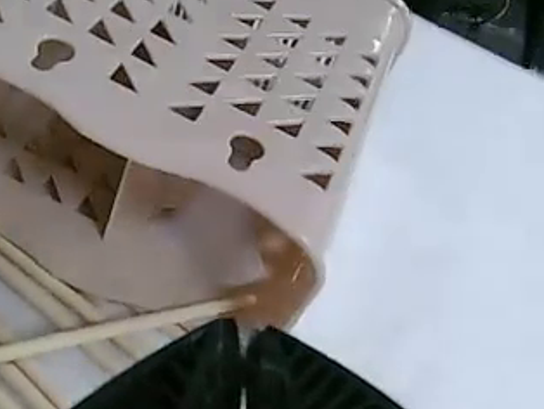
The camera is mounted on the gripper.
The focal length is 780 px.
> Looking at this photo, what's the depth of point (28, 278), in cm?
~28.2 cm
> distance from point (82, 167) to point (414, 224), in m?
~0.150 m
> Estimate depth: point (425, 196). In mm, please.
~372 mm
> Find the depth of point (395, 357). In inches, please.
~12.3 in
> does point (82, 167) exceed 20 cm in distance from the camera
yes
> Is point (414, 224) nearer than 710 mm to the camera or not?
yes
